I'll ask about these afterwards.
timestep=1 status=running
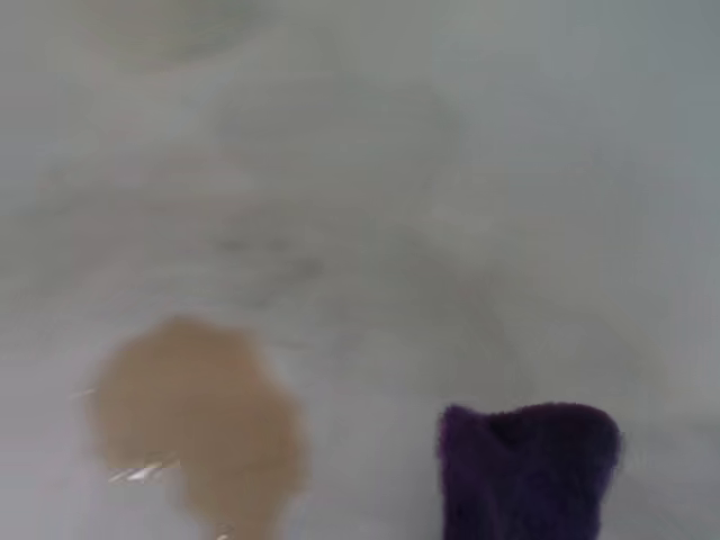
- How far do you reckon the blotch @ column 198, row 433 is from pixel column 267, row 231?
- 83 mm or so.
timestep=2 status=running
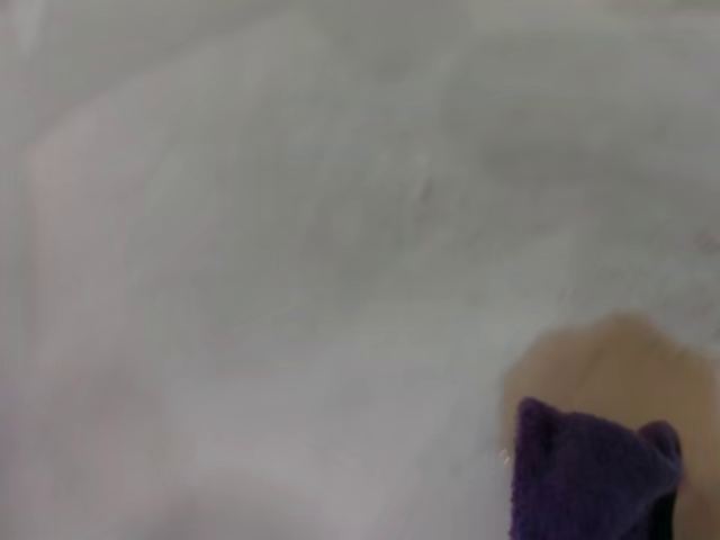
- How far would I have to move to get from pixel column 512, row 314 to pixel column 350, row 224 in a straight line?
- Somewhere around 66 mm.
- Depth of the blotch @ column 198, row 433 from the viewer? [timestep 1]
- 243 mm.
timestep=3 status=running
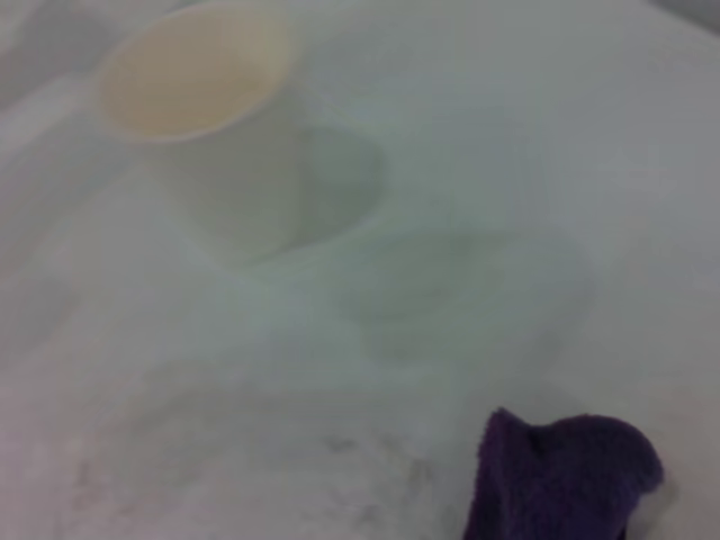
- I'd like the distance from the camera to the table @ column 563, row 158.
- It's about 312 mm away.
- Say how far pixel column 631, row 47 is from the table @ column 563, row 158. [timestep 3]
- That's roughly 85 mm.
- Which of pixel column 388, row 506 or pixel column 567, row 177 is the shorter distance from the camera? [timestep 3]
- Closer: pixel column 388, row 506
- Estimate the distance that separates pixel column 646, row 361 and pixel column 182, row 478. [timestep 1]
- Estimated: 175 mm.
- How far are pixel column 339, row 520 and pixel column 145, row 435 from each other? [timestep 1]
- I get 74 mm.
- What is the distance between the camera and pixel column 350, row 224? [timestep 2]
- 247 mm.
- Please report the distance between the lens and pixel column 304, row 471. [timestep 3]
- Looks like 242 mm.
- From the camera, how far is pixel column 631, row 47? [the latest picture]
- About 349 mm from the camera.
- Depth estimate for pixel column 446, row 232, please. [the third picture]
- About 296 mm.
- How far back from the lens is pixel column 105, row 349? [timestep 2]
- 238 mm.
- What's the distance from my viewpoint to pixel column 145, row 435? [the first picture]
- 242 mm, roughly.
